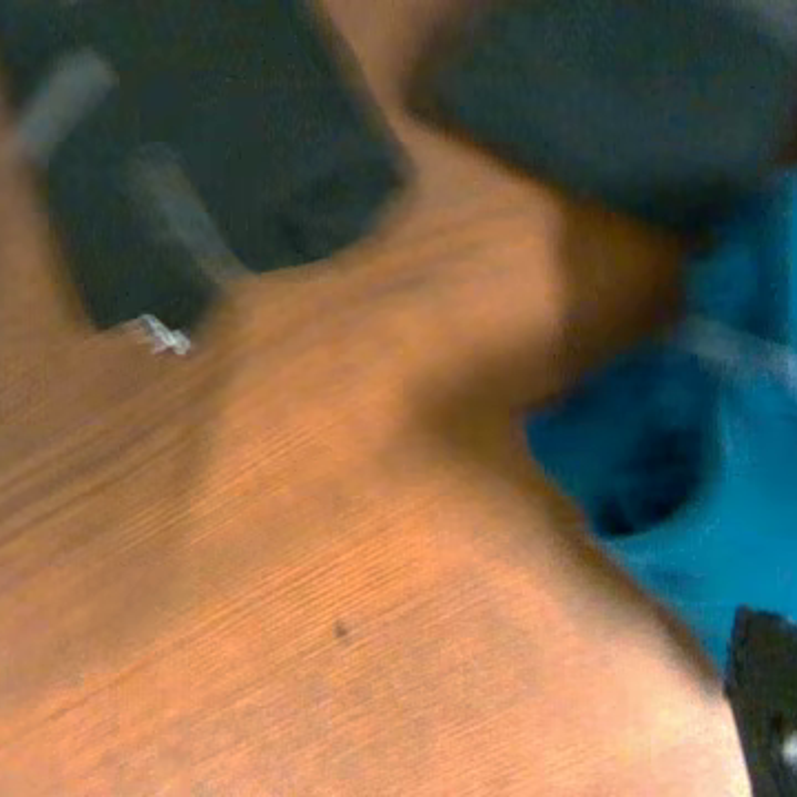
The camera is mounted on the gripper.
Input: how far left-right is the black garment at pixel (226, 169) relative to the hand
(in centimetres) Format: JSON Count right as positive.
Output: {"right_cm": -3.5}
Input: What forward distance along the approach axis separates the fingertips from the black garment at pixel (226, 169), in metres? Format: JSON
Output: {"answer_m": 0.186}
